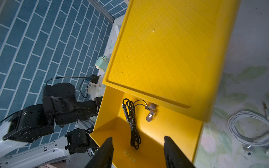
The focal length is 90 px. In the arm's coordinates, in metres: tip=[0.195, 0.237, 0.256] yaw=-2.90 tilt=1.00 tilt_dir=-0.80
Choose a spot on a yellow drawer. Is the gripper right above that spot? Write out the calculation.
Yellow drawer: pixel (145, 145)
Spot straight below the gripper: (168, 134)
Offset right in the image ≈ -0.047 m
Offset up in the image ≈ -0.021 m
Image right, in the arm's axes = (cos(yaw), sin(yaw)) = (cos(-2.90), sin(-2.90)) = (-0.971, -0.239)
Image up, in the arm's axes = (-sin(yaw), cos(yaw)) = (0.239, -0.971)
Move = offset right * image right + offset up * image up = -0.047 * (-0.971, -0.239) + (-0.021) * (0.239, -0.971) = (0.041, 0.032) m
New position = tip + move = (0.195, 0.237) + (0.041, 0.032) = (0.236, 0.269) m
Distance to move = sqrt(0.041^2 + 0.032^2) = 0.052 m
Lined up (within 0.02 m)? 0.052 >= 0.02, so no
